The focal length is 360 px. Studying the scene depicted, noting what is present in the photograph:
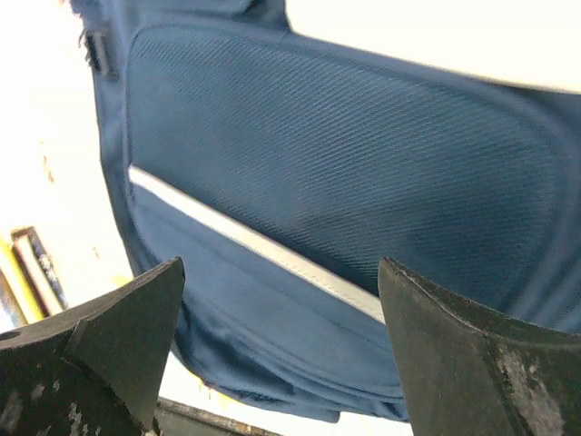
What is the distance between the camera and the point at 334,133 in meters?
0.15

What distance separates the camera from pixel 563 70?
10.3 centimetres

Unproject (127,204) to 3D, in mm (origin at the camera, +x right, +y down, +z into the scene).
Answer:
(-121, -12, 258)

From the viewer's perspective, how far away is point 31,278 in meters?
0.47

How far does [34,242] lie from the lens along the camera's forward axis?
460 mm

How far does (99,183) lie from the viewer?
1.223 ft

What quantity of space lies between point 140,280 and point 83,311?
0.03 m

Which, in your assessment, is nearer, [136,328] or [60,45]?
[136,328]

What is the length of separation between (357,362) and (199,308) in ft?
0.39

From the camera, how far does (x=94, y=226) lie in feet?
1.33

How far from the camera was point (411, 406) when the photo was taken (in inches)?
4.23

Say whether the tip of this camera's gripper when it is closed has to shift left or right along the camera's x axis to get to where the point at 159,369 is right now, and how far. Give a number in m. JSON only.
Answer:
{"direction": "left", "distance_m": 0.040}

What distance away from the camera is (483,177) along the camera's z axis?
0.12 meters

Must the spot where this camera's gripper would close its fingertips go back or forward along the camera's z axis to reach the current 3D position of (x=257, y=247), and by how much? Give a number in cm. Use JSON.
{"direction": "forward", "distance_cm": 4.1}

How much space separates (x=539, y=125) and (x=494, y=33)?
3.2 centimetres

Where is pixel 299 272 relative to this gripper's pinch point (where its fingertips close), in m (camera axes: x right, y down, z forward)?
(0.009, 0.006, 0.031)

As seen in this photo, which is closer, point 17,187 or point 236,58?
point 236,58

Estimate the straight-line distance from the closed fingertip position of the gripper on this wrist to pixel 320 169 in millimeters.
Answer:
46

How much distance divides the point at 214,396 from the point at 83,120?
31.7 cm

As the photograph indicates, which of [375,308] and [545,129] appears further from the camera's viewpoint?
[375,308]

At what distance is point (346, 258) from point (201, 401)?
1.080 feet

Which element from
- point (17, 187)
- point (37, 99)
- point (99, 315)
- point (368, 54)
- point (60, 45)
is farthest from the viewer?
point (17, 187)

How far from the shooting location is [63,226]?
449 millimetres

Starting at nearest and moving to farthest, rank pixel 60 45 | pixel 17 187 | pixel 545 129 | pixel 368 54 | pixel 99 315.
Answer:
pixel 99 315
pixel 545 129
pixel 368 54
pixel 60 45
pixel 17 187

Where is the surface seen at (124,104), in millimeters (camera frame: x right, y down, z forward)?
(-105, -72, 221)

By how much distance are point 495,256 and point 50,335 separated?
0.14 m

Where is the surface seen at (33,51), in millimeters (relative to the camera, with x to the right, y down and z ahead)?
(-269, -175, 363)
